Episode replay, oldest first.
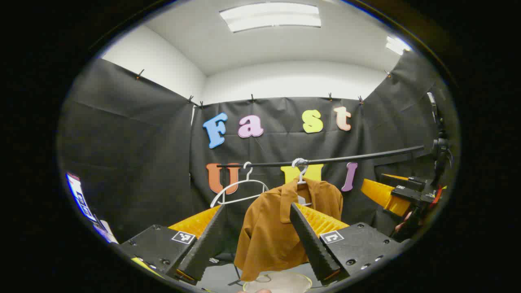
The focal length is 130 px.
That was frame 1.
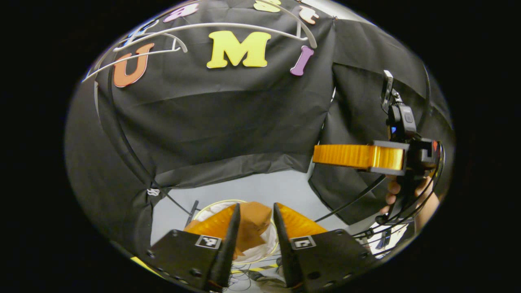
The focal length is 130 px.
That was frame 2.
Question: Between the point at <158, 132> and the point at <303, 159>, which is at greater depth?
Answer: the point at <303, 159>

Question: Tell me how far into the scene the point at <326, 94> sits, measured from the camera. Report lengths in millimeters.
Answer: 661 millimetres

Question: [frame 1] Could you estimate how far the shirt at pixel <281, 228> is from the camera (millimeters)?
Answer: 315 millimetres

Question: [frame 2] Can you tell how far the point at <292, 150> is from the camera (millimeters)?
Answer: 1015 millimetres

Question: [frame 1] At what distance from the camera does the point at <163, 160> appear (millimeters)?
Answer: 748 millimetres

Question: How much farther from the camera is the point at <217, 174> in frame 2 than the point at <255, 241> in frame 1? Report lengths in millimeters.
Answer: 751 millimetres

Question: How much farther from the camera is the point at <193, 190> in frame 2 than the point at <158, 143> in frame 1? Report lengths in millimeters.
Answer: 337 millimetres

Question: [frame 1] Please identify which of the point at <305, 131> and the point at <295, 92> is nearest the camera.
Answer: the point at <305, 131>

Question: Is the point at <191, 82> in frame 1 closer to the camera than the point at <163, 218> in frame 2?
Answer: no

